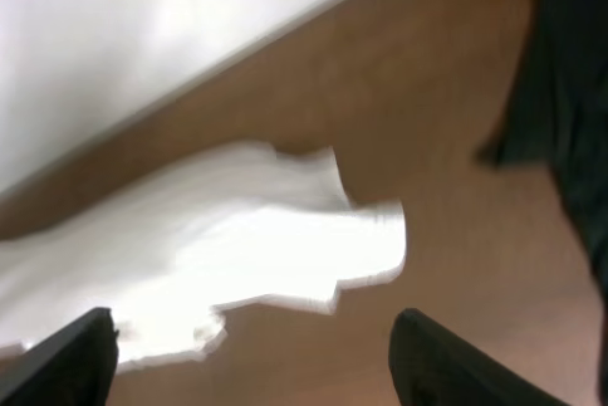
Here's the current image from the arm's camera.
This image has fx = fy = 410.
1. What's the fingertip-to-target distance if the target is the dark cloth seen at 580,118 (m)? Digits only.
0.438
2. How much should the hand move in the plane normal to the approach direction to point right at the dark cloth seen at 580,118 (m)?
right by 0.312, down by 0.037
